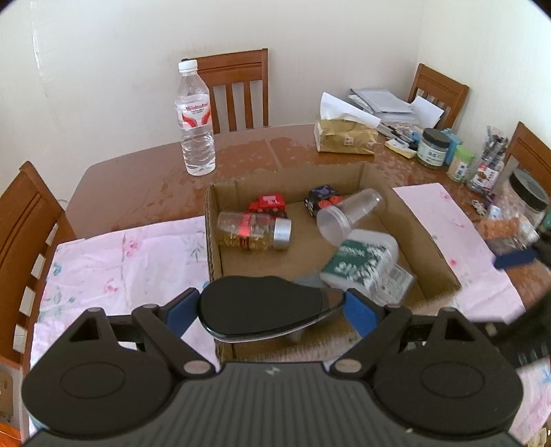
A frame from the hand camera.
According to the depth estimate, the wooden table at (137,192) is 45 cm from the camera.
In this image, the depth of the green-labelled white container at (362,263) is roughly 25 cm.
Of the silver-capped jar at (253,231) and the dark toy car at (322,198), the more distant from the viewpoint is the dark toy car.
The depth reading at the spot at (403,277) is 28 cm.
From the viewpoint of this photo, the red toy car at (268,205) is 35 cm away.
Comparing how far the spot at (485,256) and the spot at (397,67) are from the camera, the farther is the spot at (397,67).
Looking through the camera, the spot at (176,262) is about 33 cm away.
